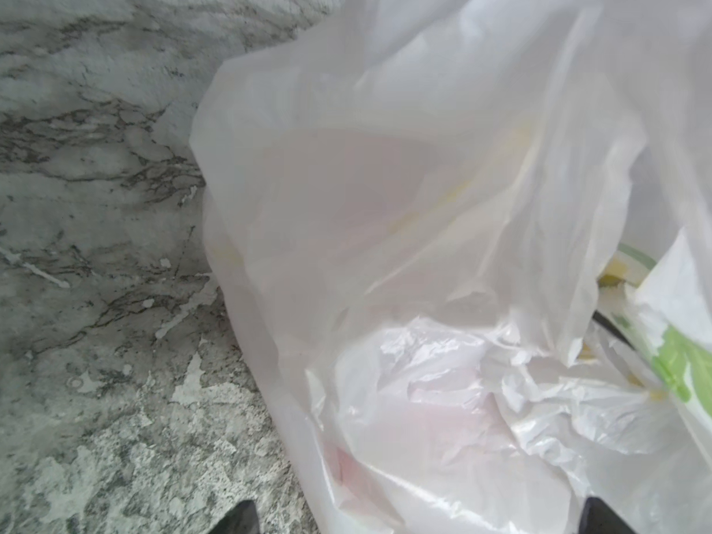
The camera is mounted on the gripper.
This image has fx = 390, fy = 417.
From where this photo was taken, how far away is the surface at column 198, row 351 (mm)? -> 231 mm from the camera.
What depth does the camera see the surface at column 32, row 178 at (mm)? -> Roughly 224 mm from the viewpoint.
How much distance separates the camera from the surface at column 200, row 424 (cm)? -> The depth is 22.1 cm.
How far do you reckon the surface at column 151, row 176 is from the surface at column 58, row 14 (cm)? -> My estimate is 9.5 cm.
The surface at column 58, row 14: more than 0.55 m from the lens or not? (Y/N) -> N.
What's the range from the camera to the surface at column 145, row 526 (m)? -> Looks like 0.199 m.
